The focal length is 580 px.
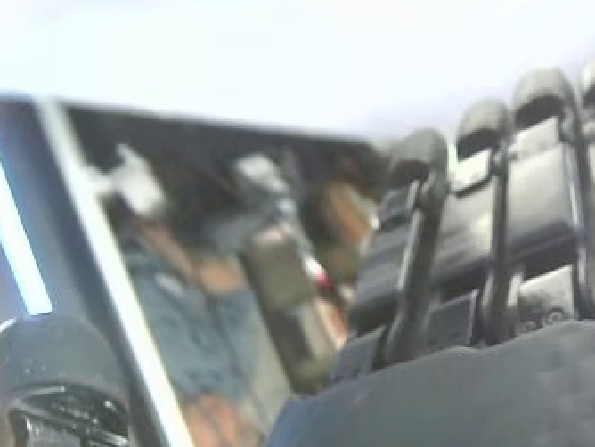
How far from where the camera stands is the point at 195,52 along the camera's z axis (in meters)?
0.350

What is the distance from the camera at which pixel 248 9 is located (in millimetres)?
330

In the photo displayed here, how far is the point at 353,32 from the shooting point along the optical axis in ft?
1.281

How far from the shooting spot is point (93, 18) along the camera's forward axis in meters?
0.297

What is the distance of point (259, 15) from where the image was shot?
337mm
